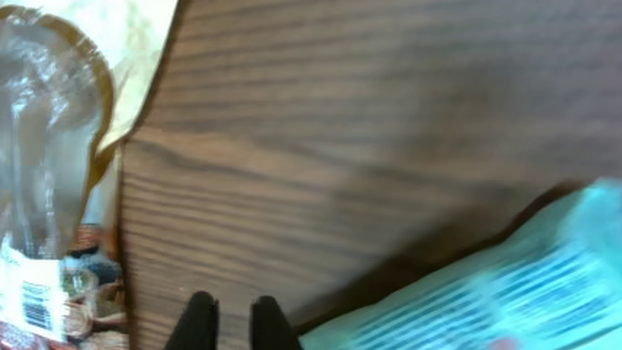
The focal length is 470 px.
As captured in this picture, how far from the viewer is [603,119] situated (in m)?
0.151

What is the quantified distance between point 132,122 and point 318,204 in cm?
8.4

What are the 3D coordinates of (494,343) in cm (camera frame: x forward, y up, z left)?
(14.3, -4.7, -5.1)

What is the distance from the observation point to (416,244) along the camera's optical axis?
0.563 feet

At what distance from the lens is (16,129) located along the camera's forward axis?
6.51 inches

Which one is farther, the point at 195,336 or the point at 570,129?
the point at 570,129

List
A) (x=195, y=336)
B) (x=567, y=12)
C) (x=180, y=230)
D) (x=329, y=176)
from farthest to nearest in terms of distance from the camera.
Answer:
(x=180, y=230) > (x=329, y=176) > (x=567, y=12) > (x=195, y=336)

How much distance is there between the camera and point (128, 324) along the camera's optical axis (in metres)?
0.213

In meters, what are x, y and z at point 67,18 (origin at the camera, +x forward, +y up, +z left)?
(0.161, 0.058, 0.090)

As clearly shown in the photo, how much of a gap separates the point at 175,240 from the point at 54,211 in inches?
1.99

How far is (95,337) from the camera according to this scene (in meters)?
0.190

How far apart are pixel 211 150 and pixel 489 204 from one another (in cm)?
10.3

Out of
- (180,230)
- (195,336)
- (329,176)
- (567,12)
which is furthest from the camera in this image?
(180,230)

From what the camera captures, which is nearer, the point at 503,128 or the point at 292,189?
the point at 503,128

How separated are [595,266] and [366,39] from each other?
0.094 meters

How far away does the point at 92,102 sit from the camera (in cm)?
17.2

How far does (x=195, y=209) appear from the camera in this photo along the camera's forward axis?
19.4cm

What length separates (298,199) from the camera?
0.181 metres

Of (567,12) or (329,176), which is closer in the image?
(567,12)

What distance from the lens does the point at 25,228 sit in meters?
0.172

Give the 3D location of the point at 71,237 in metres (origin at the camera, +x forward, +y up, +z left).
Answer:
(0.180, -0.025, 0.096)

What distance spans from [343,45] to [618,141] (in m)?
0.089

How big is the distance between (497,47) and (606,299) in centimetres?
7.8
